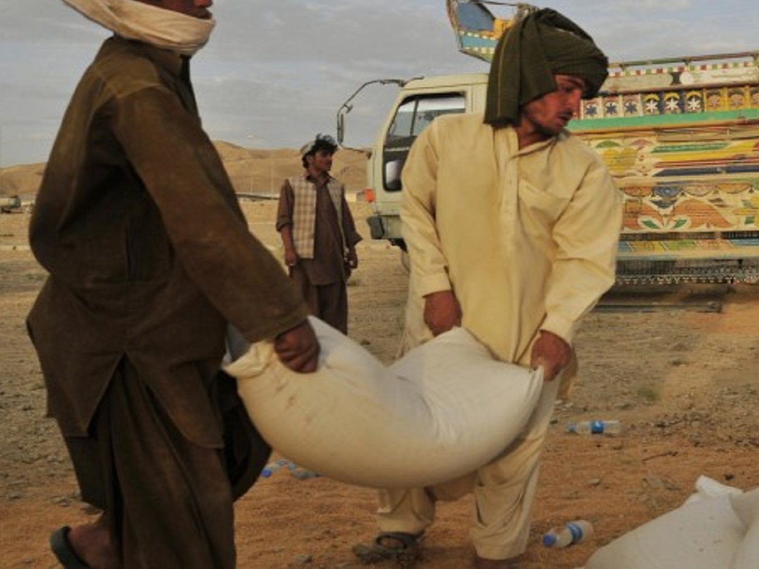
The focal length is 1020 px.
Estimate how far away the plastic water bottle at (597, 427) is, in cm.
469.9
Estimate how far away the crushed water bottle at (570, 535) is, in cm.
320.1
